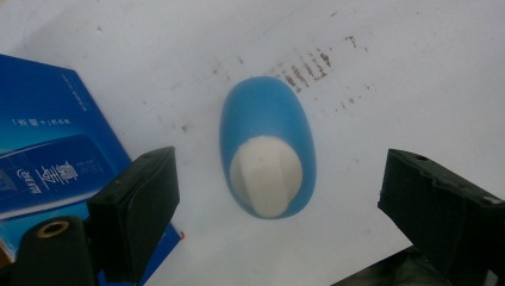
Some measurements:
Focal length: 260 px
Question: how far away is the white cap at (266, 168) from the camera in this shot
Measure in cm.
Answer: 10.9 cm

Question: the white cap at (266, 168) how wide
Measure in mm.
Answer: 31 mm

